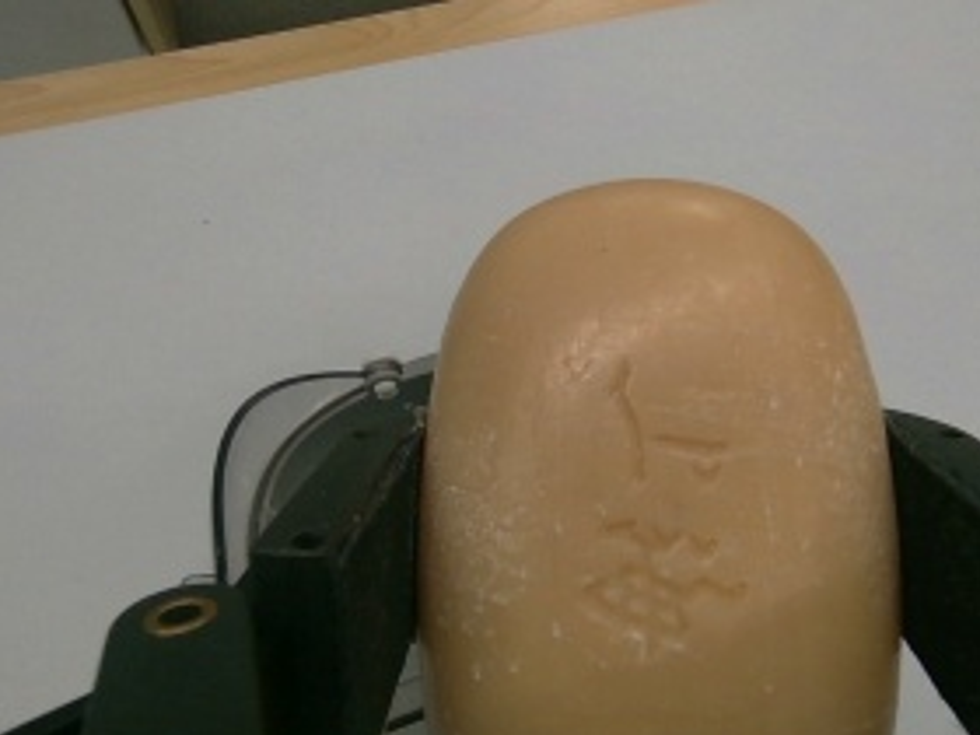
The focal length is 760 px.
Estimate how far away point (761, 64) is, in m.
0.344
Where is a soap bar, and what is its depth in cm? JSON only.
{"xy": [656, 551], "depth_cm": 7.4}
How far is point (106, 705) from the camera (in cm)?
5.5
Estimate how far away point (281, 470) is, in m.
0.180
